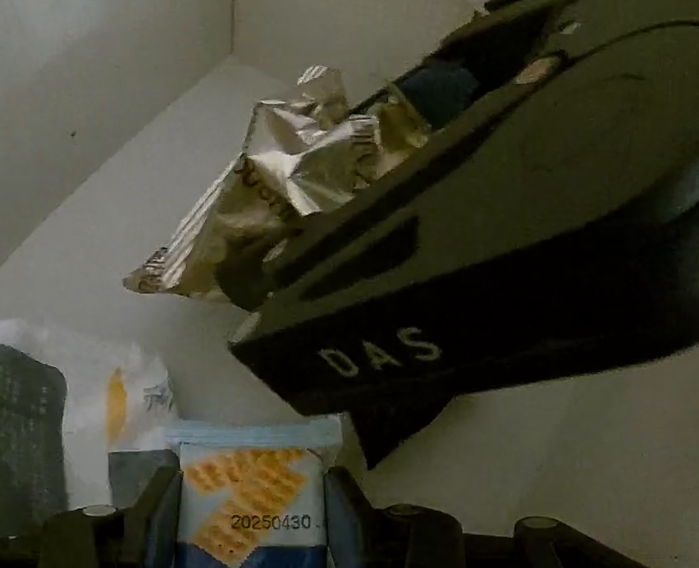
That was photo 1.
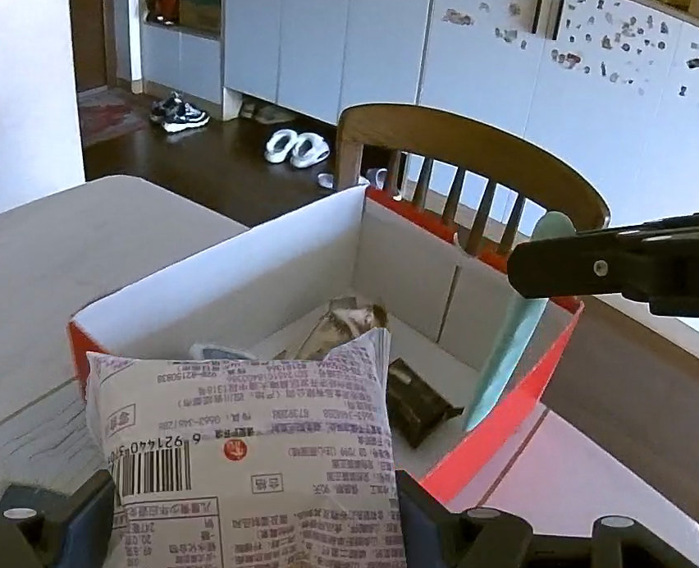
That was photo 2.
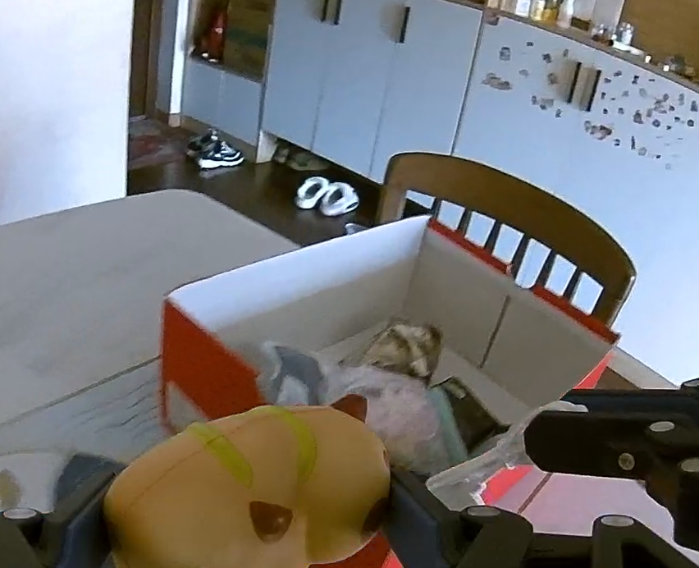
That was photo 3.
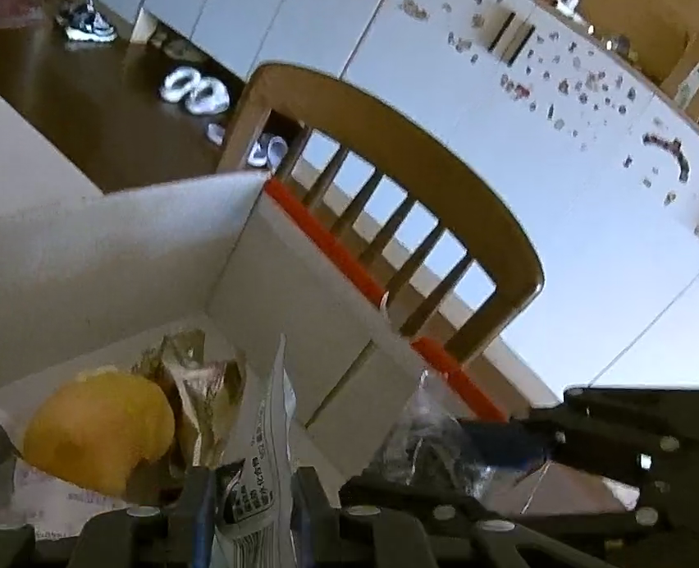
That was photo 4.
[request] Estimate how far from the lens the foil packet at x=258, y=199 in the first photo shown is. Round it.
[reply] Estimated at 14 cm.
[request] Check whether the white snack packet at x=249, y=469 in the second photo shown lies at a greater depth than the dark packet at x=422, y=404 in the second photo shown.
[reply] Nope
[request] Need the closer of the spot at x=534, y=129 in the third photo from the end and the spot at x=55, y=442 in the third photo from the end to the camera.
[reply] Pretty sure it's the spot at x=55, y=442 in the third photo from the end.
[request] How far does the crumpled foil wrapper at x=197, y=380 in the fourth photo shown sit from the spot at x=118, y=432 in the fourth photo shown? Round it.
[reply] Close to 7 cm.
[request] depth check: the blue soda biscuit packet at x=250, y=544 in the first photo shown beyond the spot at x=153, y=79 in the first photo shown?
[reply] Nope
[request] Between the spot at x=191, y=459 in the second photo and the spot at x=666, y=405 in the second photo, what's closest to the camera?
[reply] The spot at x=191, y=459 in the second photo sits closer.
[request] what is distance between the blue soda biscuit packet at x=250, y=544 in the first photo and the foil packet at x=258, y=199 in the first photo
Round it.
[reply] Roughly 8 cm in a straight line.
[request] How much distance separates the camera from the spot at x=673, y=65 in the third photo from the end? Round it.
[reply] It's 154 cm away.
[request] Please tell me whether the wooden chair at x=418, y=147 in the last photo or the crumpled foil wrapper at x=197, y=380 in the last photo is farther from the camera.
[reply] Probably the wooden chair.
